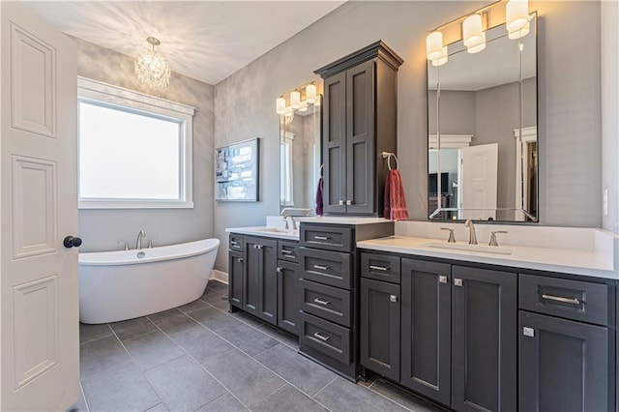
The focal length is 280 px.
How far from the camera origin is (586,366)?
1114 millimetres

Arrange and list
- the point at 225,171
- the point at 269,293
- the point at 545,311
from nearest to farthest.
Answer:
1. the point at 545,311
2. the point at 269,293
3. the point at 225,171

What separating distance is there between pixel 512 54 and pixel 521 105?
0.34m

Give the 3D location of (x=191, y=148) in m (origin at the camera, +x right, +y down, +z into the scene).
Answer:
(-1.75, -0.86, 4.16)

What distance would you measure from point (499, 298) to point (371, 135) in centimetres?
130

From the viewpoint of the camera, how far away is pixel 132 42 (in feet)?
10.7

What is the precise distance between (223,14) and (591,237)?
343 cm

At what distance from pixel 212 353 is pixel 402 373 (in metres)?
1.42

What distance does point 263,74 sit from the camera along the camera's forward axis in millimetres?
3561

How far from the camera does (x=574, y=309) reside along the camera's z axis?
45.0 inches

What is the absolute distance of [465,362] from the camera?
4.65ft

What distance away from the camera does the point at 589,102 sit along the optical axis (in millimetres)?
1554

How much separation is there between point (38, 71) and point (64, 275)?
106 cm

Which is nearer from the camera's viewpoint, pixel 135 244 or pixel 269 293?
pixel 269 293

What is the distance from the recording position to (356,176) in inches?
86.6

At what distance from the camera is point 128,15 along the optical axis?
2.82 meters

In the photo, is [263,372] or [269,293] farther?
[269,293]

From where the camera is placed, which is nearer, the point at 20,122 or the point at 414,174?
the point at 20,122

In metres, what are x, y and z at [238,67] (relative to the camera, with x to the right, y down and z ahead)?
(-0.98, -1.92, 3.86)

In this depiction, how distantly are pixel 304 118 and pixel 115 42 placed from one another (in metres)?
2.43

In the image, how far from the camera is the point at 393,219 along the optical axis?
6.65ft

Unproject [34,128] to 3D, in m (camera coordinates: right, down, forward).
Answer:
(-1.35, -0.38, 1.37)

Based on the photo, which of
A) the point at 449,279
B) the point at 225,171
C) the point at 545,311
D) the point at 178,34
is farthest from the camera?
the point at 225,171
